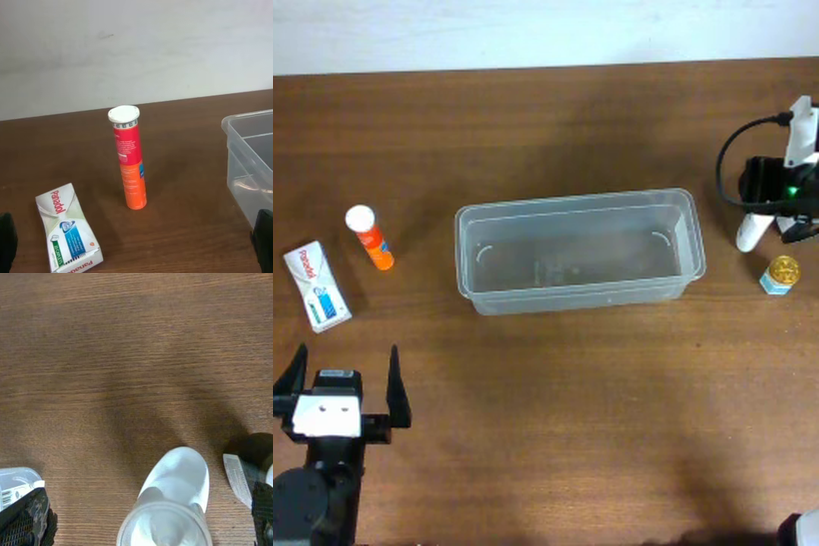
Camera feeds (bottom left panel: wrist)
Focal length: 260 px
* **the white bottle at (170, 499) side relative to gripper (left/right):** Right.
